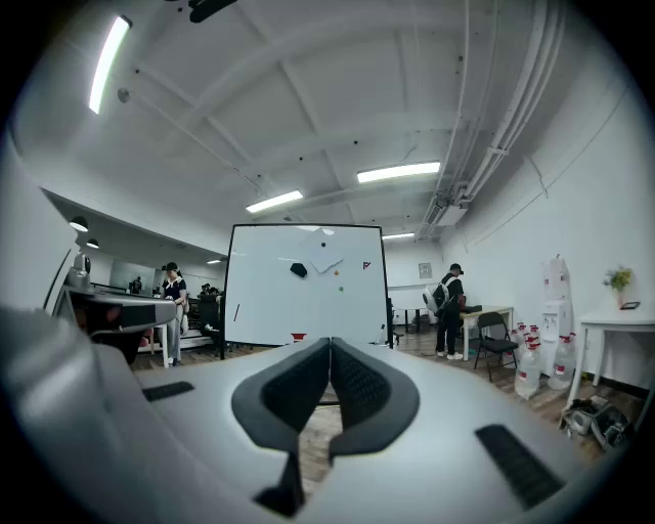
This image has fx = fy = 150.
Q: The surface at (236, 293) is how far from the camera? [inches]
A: Maybe 41.1 inches.
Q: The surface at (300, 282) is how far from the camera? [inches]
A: Maybe 43.5 inches.
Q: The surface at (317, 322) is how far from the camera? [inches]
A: Maybe 41.3 inches.
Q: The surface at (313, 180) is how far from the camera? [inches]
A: Maybe 133.9 inches.
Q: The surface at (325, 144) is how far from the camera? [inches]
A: Maybe 97.9 inches.
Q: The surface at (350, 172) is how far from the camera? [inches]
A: Maybe 123.5 inches.
